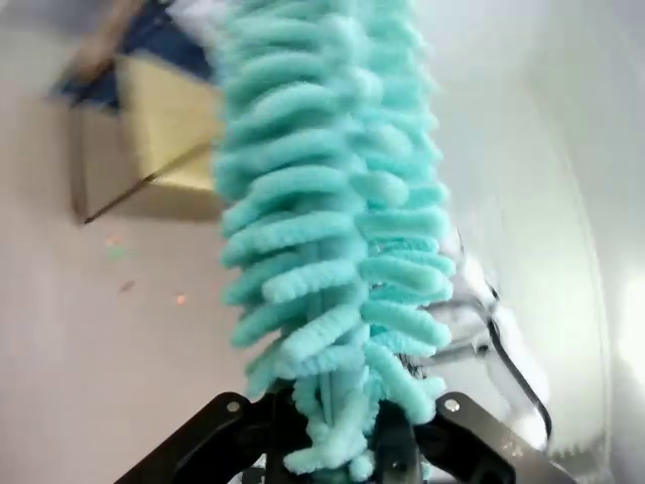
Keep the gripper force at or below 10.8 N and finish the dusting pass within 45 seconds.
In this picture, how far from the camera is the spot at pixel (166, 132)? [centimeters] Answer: 42.0 centimetres
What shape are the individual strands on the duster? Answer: They are short, rounded and finger-like.
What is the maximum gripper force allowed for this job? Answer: 10.8 N
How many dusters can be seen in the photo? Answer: Just one
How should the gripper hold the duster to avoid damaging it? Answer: Grip it just firmly enough to keep it steady, without tugging on its soft strands.
